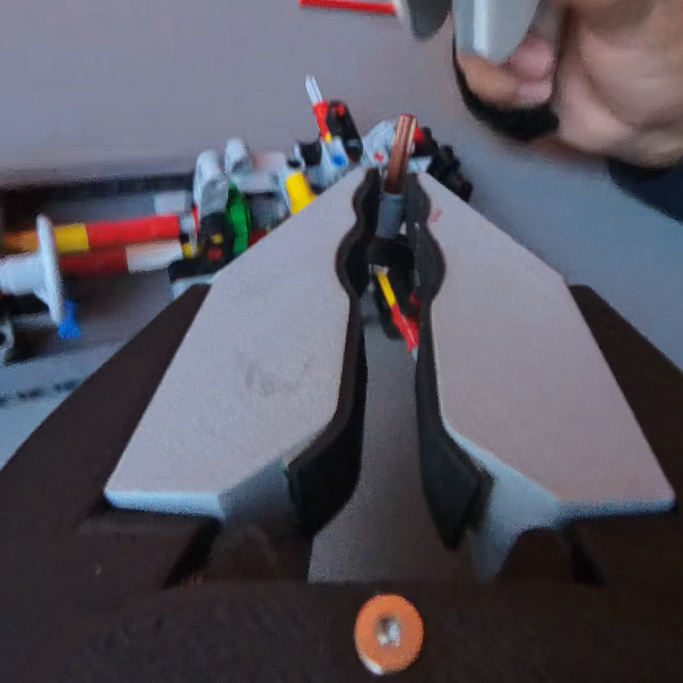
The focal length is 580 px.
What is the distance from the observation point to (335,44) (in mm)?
259

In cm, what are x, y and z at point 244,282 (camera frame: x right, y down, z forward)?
(-1.6, -1.1, 9.7)

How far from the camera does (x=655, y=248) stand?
264 mm

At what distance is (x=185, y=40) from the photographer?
9.15 inches

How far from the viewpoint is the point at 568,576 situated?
0.061 meters

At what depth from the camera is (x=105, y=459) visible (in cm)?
7.5

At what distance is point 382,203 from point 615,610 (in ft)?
0.345

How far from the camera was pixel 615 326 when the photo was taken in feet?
0.280

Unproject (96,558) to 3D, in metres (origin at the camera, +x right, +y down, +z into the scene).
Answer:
(-0.024, 0.021, 0.067)

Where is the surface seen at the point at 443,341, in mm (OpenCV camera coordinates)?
(15, -1, 85)

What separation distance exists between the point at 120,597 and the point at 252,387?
2.7cm

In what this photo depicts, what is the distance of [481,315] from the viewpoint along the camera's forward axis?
89mm

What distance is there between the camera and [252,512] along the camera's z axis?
0.071 metres

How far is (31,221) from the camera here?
0.186m
